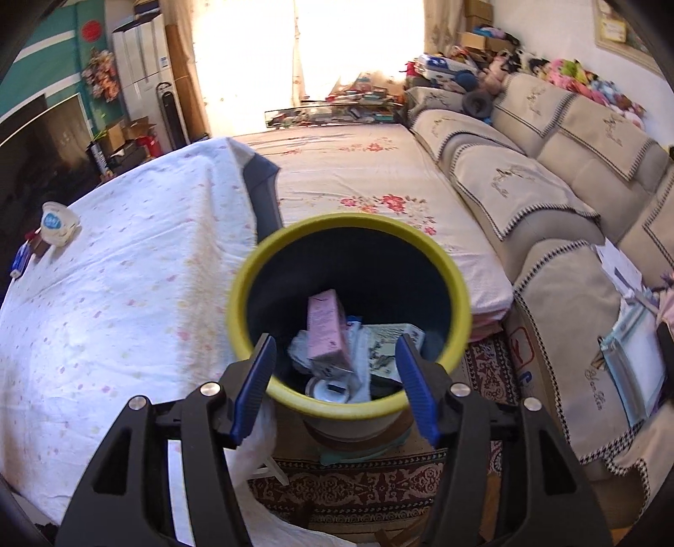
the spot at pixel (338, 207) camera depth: 113.2 centimetres
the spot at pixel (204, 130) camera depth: 220.7 centimetres
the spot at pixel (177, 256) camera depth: 21.7 centimetres
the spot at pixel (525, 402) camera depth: 6.0 centimetres
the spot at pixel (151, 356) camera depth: 15.0 centimetres
